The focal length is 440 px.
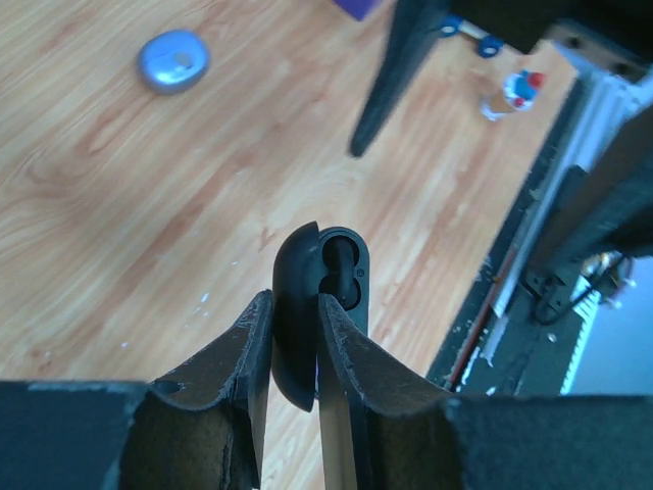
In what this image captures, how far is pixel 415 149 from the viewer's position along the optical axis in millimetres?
488

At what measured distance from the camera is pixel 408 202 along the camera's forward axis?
46.7 centimetres

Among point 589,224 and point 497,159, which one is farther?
point 497,159

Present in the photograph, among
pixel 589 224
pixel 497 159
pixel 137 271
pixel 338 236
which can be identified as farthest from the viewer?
pixel 497 159

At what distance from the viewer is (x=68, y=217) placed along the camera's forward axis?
0.32 metres

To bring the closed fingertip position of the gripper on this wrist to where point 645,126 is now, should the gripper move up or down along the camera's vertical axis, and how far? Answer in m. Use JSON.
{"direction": "up", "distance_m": 0.058}

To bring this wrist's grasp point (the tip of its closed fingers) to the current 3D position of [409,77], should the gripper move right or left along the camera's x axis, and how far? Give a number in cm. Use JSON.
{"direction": "right", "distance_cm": 4.0}

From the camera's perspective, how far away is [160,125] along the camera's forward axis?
14.58 inches

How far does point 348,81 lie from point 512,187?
23.6 cm

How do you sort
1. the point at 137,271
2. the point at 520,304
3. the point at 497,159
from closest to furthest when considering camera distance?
the point at 137,271, the point at 520,304, the point at 497,159

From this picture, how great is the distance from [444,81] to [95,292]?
17.37 inches

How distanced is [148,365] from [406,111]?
368 mm

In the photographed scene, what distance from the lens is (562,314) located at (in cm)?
51.8

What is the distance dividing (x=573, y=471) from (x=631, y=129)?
16.7 cm

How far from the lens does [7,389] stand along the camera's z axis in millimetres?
33

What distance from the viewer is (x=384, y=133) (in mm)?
474

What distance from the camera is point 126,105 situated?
36.1 centimetres

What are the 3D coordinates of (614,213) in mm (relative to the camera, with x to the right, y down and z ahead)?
(90, -10, 144)

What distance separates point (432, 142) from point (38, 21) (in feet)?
1.28

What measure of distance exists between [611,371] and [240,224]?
473mm

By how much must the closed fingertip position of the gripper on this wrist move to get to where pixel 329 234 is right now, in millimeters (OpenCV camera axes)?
(12, -23, 21)

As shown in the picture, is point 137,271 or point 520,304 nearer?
point 137,271

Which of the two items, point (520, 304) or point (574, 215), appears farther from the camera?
point (520, 304)

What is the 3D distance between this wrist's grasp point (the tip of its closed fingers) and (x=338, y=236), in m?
0.04

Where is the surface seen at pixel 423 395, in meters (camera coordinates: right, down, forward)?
(0.015, 0.024, 0.071)

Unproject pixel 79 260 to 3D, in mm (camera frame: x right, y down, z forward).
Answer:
(-187, 12, 320)

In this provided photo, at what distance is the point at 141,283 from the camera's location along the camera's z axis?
0.34 metres
